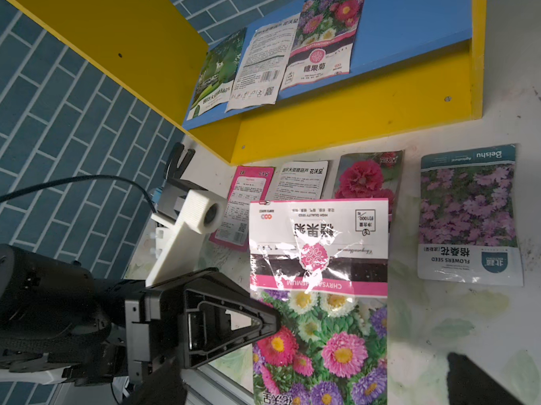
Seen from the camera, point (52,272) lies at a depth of 0.219 m.
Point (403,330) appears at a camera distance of 0.316 m.
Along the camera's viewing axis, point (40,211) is 0.709 m out.
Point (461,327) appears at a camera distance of 0.279 m.
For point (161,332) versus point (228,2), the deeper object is point (228,2).
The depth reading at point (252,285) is 0.216 m.
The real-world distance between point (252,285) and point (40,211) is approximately 0.714 m.
